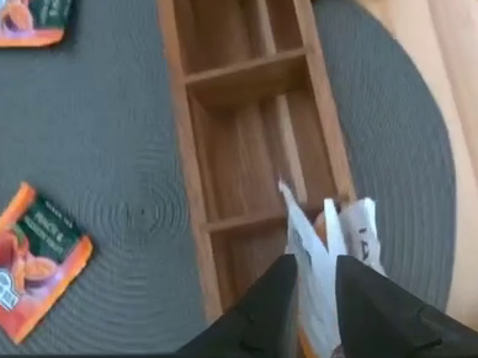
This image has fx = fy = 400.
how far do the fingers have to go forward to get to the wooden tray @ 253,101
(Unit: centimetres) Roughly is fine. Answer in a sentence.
In the pointing direction, the distance still to close between the jaws and the wooden tray @ 253,101 is 15 cm.

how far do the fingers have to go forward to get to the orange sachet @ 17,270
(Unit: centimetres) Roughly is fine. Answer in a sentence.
In the pointing direction, the distance still to close between the jaws and the orange sachet @ 17,270 is 12 cm.

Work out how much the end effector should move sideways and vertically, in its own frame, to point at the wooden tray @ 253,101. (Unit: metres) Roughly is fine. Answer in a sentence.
To line the gripper up with the wooden tray @ 253,101 in its own frame, it should move 0.03 m to the left and 0.03 m up.

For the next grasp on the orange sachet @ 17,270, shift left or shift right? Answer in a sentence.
With the gripper as reference, the orange sachet @ 17,270 sits to the left.

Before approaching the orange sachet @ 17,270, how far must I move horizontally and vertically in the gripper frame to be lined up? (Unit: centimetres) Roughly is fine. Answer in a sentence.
To line the gripper up with the orange sachet @ 17,270 in its own frame, it should move 17 cm to the left and 7 cm down.

